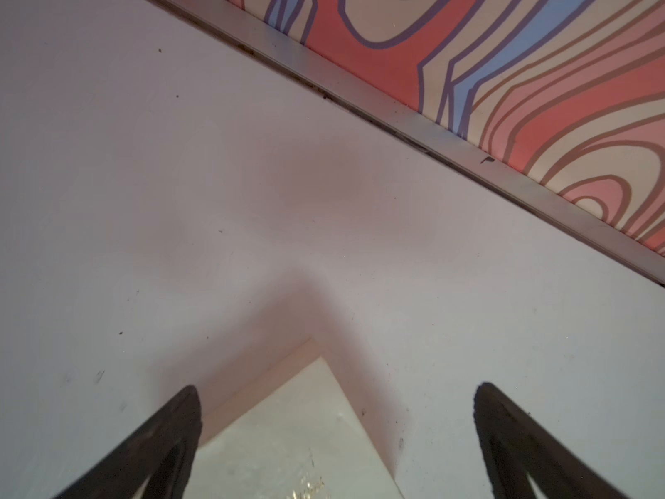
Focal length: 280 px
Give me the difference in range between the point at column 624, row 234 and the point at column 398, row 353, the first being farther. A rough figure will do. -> 65 millimetres
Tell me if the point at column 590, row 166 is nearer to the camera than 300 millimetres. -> yep
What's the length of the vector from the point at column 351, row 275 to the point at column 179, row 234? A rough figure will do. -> 98 millimetres
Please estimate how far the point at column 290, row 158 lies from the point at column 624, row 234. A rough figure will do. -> 281 millimetres
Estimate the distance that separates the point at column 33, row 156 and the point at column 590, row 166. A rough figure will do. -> 334 millimetres
